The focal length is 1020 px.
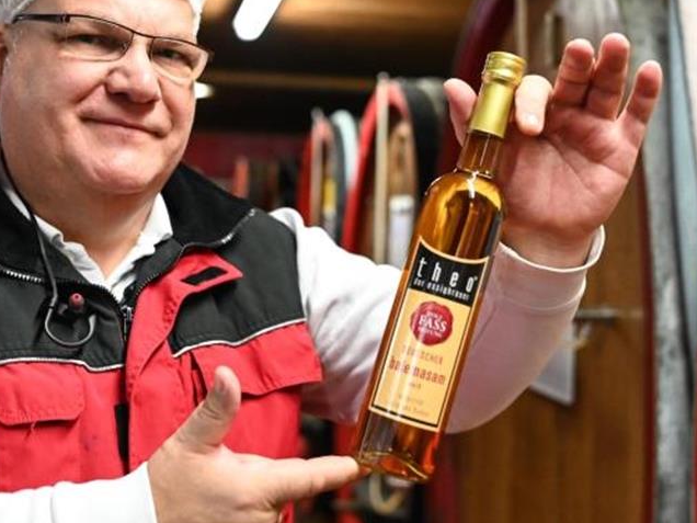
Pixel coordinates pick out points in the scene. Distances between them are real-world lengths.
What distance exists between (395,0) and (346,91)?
0.54ft

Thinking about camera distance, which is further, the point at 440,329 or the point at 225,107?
the point at 225,107

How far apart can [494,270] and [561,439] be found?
0.99 metres

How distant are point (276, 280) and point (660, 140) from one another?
0.70 metres

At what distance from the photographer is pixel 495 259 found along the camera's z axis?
2.78ft

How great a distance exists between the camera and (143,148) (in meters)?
0.72

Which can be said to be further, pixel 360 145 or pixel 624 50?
pixel 360 145

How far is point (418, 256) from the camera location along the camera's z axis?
706mm

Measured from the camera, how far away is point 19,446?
0.76 m

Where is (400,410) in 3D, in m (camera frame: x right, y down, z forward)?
(0.03, 0.10, 0.68)

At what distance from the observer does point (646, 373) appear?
4.79 ft

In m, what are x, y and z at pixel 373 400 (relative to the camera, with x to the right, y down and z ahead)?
(0.02, 0.09, 0.69)

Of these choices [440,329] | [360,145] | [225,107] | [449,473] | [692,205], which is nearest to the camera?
[440,329]

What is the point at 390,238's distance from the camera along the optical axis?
2.63 m

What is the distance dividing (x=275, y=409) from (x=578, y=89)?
1.19 feet

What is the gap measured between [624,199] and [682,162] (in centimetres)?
14

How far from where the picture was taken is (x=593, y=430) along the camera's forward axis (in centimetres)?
167

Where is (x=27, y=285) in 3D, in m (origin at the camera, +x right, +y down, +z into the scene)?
(-0.25, 0.02, 0.78)

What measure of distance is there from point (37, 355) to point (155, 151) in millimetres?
187

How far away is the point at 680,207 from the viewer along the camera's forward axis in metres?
1.39

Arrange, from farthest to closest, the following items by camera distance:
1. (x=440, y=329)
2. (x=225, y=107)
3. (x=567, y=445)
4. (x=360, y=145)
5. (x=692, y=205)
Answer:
1. (x=360, y=145)
2. (x=567, y=445)
3. (x=692, y=205)
4. (x=225, y=107)
5. (x=440, y=329)

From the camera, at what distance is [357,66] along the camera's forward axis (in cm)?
129

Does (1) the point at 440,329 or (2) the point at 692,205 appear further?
(2) the point at 692,205
